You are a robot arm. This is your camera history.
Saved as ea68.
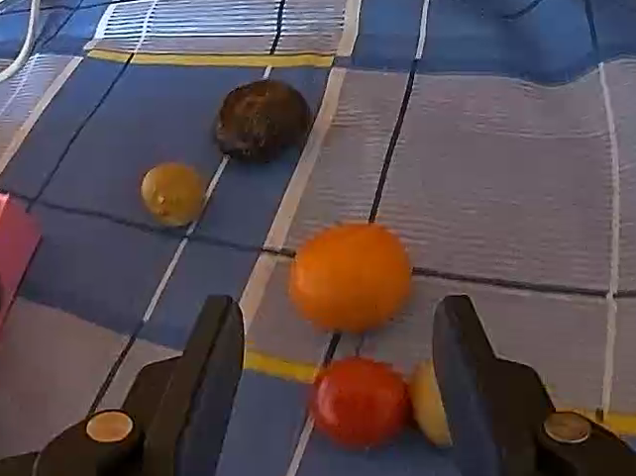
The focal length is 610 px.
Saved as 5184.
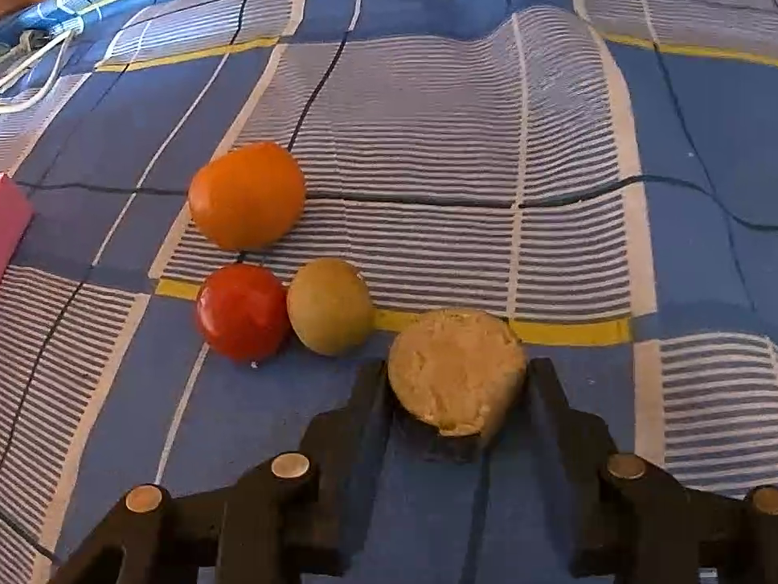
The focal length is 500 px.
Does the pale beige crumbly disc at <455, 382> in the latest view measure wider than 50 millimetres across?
no
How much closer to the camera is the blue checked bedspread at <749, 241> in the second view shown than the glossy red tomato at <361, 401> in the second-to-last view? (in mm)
23 millimetres
